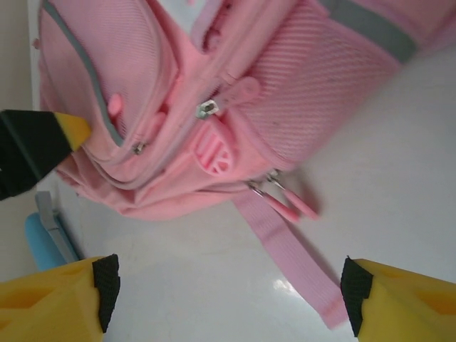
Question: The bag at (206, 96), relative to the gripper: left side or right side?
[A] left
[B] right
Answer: [A]

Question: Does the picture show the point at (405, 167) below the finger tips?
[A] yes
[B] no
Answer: [B]

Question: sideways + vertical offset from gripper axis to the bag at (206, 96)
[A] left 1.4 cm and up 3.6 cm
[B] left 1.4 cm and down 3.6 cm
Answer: [A]

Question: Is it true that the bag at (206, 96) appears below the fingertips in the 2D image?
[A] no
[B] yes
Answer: [A]

